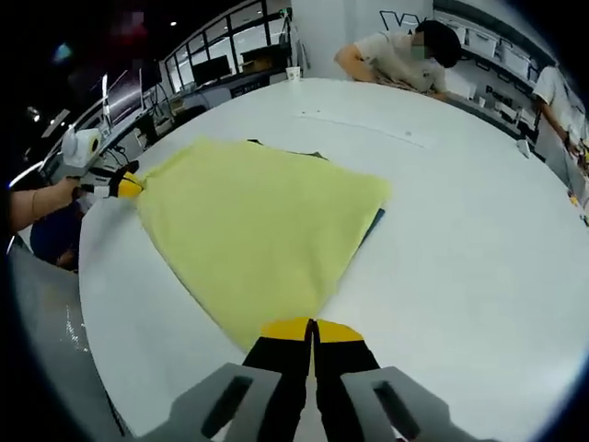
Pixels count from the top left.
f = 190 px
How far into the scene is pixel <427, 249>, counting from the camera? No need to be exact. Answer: 15 centimetres
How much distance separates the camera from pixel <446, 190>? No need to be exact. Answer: 20 centimetres
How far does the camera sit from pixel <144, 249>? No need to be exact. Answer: 19 centimetres
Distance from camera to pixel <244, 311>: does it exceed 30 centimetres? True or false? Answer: False
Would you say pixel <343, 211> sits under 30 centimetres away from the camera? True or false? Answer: True
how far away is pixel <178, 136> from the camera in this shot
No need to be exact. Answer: 46 centimetres
